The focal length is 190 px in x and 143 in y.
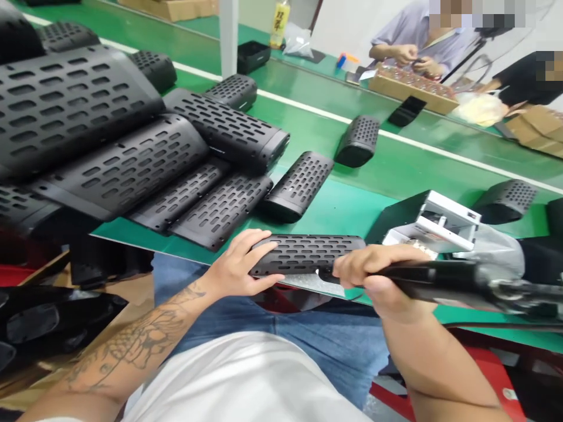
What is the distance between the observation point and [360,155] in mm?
564

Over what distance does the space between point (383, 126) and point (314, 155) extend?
69.6cm

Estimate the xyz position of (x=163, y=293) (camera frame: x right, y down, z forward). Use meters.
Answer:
(-0.267, 0.248, 0.409)

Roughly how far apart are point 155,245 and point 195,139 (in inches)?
11.15

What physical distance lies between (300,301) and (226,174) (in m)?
1.011

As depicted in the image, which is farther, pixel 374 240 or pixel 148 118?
pixel 374 240

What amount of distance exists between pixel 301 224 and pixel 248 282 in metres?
0.225

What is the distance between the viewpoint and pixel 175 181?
0.328m

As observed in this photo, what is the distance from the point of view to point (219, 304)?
0.445 metres

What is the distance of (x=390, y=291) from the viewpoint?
0.475 ft

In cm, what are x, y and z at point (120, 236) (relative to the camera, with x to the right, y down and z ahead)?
(-32.5, 6.9, 36.6)

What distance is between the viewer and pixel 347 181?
59.2 cm

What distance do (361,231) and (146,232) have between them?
50.4 cm

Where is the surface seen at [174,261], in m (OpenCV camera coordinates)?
(-0.255, 0.162, 0.436)

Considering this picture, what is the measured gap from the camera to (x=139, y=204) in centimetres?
29.3

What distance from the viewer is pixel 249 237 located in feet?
1.028

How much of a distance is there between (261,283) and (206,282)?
9.2 centimetres

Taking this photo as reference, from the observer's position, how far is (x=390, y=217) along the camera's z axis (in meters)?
0.517

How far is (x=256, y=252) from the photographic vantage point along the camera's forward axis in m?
0.287
